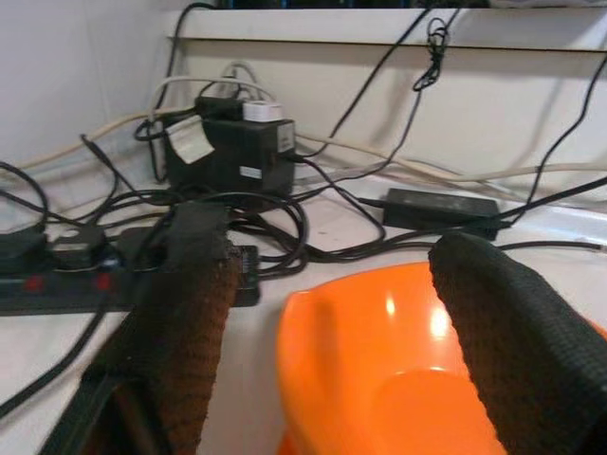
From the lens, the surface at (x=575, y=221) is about 447mm away.
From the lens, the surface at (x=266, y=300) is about 344mm away.
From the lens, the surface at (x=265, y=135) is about 473mm away.
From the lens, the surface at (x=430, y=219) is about 459mm away.
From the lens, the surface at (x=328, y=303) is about 244mm away.
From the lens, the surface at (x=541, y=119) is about 424mm away.
